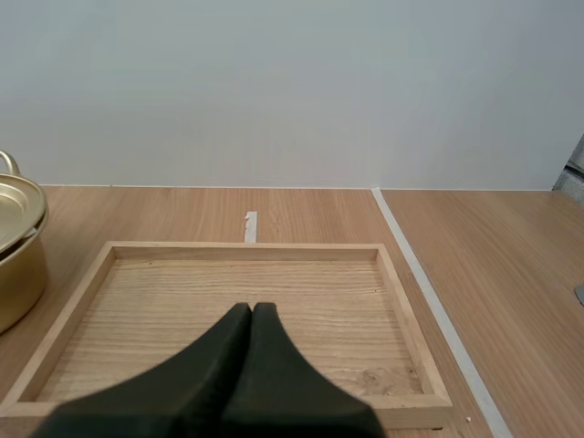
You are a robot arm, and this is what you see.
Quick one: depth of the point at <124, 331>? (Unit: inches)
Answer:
10.3
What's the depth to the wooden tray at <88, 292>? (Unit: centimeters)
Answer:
27.7
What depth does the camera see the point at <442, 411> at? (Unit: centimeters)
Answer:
21.4
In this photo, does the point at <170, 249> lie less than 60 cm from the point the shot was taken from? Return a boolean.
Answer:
True
